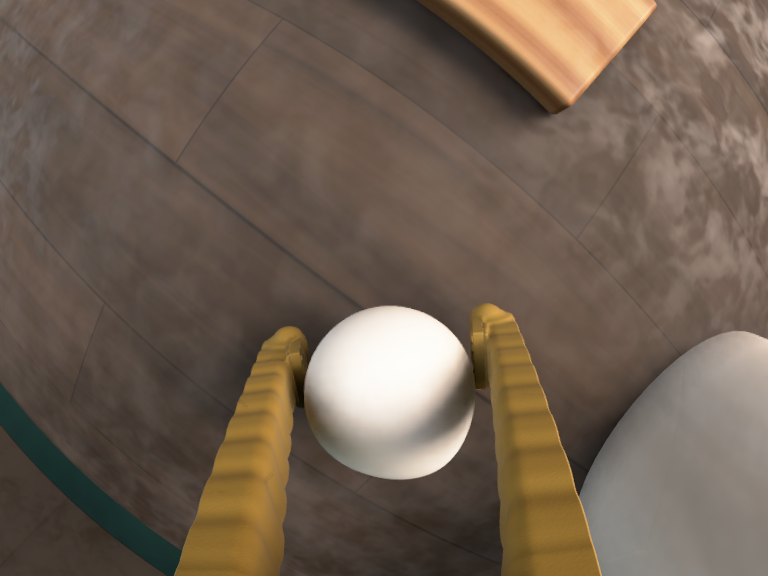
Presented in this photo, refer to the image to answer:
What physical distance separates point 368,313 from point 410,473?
78mm

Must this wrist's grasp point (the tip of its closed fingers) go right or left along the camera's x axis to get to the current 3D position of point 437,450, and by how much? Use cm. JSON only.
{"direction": "right", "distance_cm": 2.0}

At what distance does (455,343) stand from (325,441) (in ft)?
0.252

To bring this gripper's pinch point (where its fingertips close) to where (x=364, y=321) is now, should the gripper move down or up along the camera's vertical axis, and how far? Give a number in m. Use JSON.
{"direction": "up", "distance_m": 0.022}

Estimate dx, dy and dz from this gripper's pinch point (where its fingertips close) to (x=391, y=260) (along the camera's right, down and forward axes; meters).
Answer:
(0.002, -0.055, 0.020)

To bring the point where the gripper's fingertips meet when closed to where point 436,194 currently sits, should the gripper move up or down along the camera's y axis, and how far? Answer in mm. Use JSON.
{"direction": "up", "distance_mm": 97}

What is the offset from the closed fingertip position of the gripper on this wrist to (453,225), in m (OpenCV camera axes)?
(0.042, -0.078, 0.015)

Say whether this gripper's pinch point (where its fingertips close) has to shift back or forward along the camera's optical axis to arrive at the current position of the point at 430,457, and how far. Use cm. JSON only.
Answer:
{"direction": "back", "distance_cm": 7.5}

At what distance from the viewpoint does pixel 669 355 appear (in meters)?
0.260

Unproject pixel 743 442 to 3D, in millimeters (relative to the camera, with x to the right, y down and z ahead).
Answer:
(227, 98, 154)

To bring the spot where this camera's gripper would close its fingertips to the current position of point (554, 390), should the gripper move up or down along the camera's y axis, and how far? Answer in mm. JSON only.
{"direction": "down", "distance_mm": 41}

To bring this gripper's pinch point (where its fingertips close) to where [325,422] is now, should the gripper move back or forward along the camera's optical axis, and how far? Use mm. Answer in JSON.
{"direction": "back", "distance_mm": 70}

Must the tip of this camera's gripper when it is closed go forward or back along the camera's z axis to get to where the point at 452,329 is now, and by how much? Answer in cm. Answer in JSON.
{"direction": "forward", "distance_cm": 2.8}

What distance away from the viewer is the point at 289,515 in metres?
0.292

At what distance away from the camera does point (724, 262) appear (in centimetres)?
24.5

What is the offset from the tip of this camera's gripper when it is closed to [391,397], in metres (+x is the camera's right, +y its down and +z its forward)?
(0.000, 0.007, -0.080)

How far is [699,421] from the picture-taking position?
19.7 cm

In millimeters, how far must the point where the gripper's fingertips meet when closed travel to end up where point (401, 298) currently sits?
40

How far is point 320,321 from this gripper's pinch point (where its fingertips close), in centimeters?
5.6

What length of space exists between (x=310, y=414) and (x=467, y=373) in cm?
7.6
